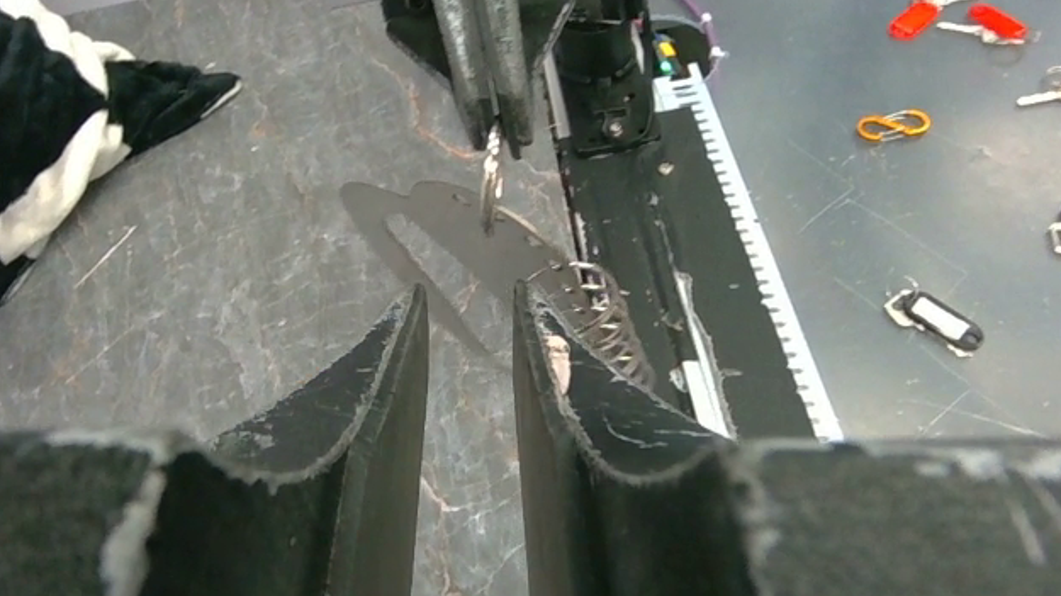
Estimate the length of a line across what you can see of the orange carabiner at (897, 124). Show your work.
True span ≈ 5.5 cm
Edge pixels: (857, 131), (931, 120)
Apparent span = √((931 - 857)² + (131 - 120)²) = 75 px
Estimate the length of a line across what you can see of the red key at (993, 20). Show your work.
True span ≈ 4.7 cm
Edge pixels: (971, 9), (1026, 38)
Apparent span = √((1026 - 971)² + (38 - 9)²) = 62 px
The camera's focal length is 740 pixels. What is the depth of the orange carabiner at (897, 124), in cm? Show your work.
Distance from the camera = focal length × true span / apparent span = 740 × 5.5 / 75 = 54.3 cm
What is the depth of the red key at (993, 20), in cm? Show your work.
Distance from the camera = focal length × true span / apparent span = 740 × 4.7 / 62 = 56.1 cm
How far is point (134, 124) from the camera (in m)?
0.667
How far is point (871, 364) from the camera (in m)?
0.451
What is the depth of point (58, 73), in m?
0.611
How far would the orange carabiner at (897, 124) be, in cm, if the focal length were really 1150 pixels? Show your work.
Distance from the camera = focal length × true span / apparent span = 1150 × 5.5 / 75 = 84.3 cm
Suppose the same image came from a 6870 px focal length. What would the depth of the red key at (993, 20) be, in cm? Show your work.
Distance from the camera = focal length × true span / apparent span = 6870 × 4.7 / 62 = 520.8 cm
